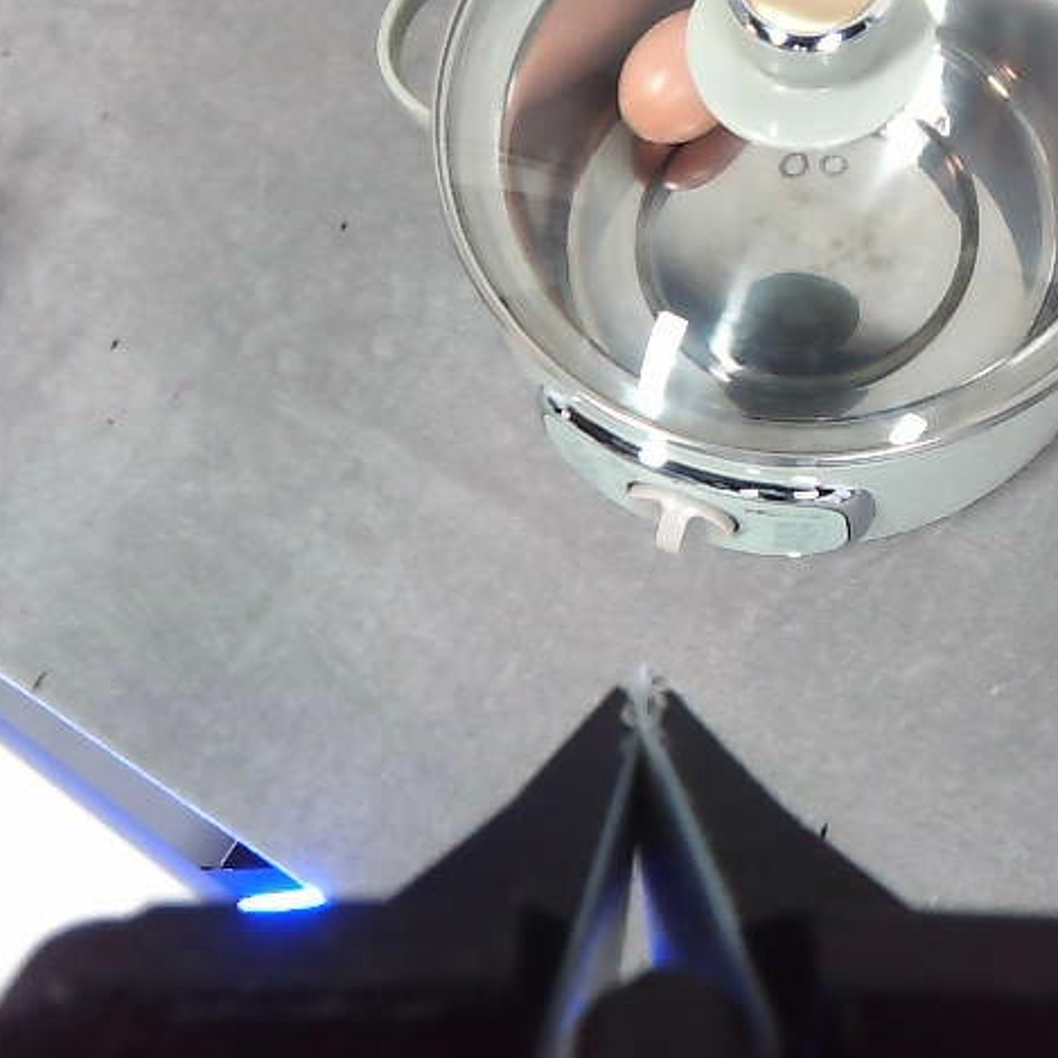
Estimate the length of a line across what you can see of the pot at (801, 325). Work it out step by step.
Real span: about 16.0 cm
Opposite edges: (844, 21), (844, 544)
Span in the image = 544 - 21 = 523 px
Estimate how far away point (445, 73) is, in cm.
33.5
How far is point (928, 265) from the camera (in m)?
0.41
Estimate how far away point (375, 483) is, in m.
0.45
